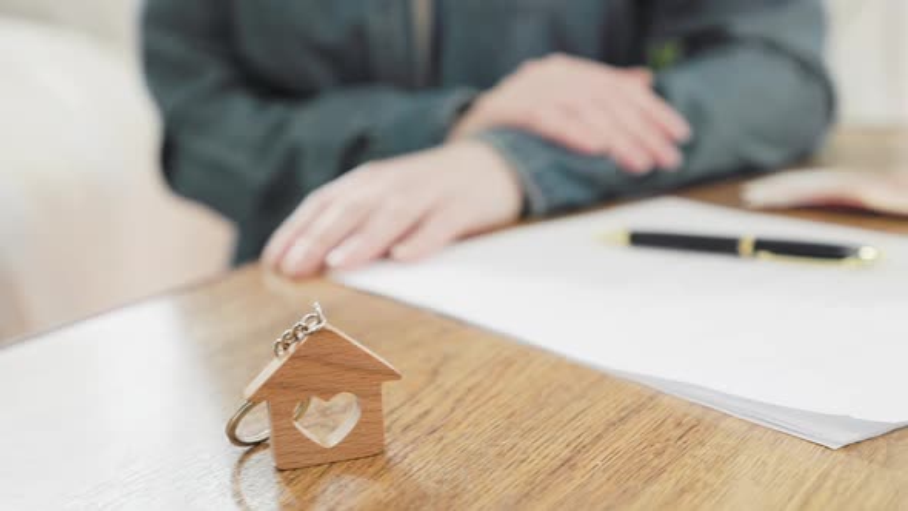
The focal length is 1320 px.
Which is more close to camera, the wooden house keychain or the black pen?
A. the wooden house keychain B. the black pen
A
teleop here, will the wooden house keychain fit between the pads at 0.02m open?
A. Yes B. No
B
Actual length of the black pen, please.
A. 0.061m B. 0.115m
B
